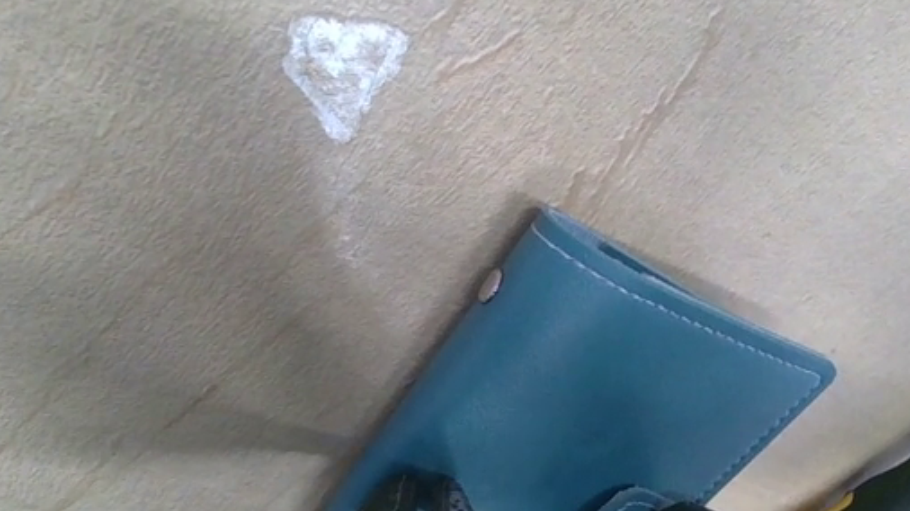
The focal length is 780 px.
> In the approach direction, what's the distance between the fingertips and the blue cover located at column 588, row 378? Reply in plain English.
In the gripper's forward direction, the gap from the tips to the blue cover located at column 588, row 378 measures 15 millimeters.
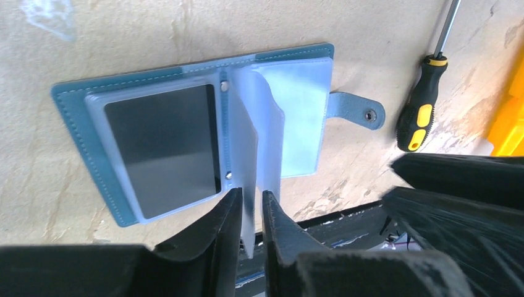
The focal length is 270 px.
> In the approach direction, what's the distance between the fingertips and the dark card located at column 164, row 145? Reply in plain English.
In the gripper's forward direction, the gap from the tips to the dark card located at column 164, row 145 measures 21 millimeters.
